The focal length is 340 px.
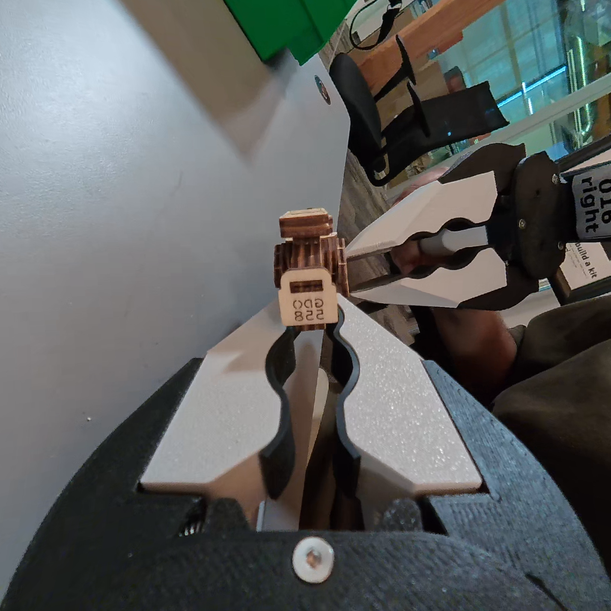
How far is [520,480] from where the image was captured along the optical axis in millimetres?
62

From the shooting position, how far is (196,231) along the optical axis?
0.17 meters

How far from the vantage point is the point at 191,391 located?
84 millimetres

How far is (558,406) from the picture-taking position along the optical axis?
0.24m

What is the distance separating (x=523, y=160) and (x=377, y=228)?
10.5 cm

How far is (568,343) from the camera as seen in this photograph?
0.33 meters

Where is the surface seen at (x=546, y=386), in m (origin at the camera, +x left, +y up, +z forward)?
(-0.194, -0.066, 0.265)

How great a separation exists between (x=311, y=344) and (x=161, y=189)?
11.6cm

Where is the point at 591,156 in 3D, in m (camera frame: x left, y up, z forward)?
(-0.488, 0.250, 0.582)

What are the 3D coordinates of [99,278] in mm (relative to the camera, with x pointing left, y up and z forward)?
(69, 8, 119)

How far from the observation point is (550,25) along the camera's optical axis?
179.49 inches

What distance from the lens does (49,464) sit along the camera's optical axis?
3.53 inches

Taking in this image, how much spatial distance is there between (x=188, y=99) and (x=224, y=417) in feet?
0.61

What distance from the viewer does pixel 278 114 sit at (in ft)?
0.97

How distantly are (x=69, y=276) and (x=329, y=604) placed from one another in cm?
11.3

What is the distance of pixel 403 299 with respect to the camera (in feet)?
0.56
